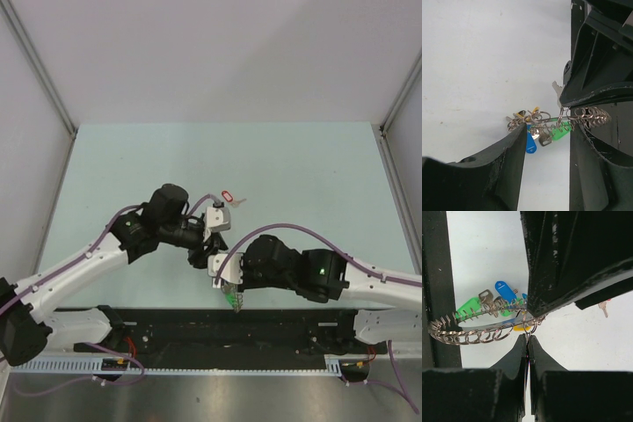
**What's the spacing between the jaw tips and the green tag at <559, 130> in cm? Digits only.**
19.6

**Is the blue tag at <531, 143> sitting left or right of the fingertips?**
left

